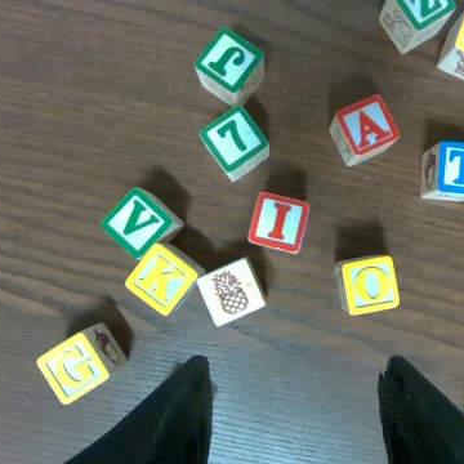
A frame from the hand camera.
Operator: Relative to the yellow-faced cube @ x=365, y=275, is steering to the left a move toward or away from it?
Robot: Away from
Operator: Which of the gripper's sides, left or right, faces away from the yellow-faced cube @ x=365, y=275 from the wrist camera's view?
Robot: Left
